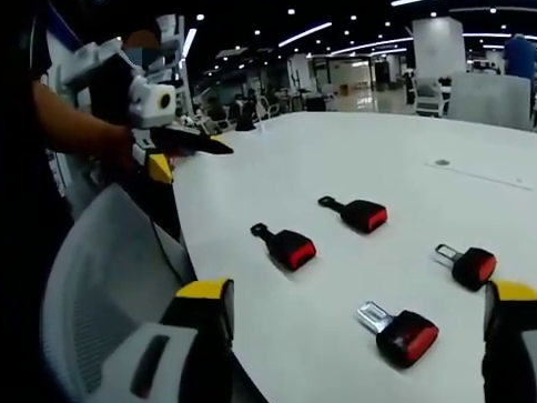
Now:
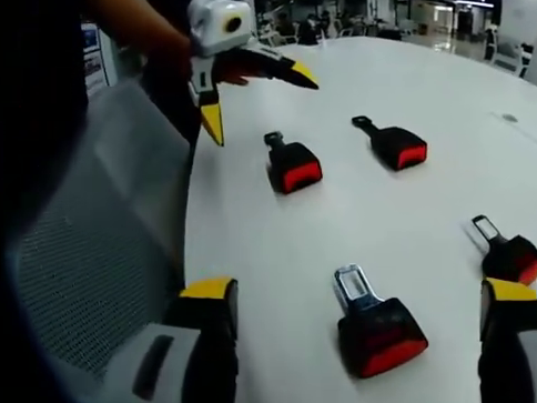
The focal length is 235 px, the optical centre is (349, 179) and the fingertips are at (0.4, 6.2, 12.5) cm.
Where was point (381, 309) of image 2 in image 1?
[400, 319]
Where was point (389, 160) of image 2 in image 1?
[360, 226]
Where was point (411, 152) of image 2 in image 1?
[375, 217]
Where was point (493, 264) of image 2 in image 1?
[459, 272]
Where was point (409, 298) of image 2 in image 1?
[412, 309]
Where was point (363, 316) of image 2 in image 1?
[390, 326]
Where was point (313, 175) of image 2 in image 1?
[310, 252]
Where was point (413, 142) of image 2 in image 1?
[375, 209]
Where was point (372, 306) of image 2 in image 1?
[392, 321]
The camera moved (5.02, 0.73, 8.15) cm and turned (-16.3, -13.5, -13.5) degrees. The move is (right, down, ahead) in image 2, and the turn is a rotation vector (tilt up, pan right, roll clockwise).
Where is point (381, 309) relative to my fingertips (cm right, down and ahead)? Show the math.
Match in image 1: (400, 319)
Lens distortion: too large to triangulate
Estimated depth ≈ 13.5 cm
Right of the camera ≈ 2.1 cm
Down from the camera ≈ 8.4 cm
Offset = (right, down, depth) - fingertips = (2.1, 8.4, 13.5) - (0.4, 6.2, 12.5) = (1.7, 2.2, 1.0) cm
If I closed now, would that point be between the fingertips? no
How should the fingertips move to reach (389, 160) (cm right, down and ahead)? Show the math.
Match in image 1: (360, 226)
Lens distortion: too large to triangulate
Estimated depth ≈ 28.4 cm
Right of the camera ≈ 5.0 cm
Down from the camera ≈ -2.3 cm
Offset = (right, down, depth) - fingertips = (5.0, -2.3, 28.4) - (0.4, 6.2, 12.5) = (4.6, -8.5, 15.9) cm
If I closed now, would that point be between the fingertips? no
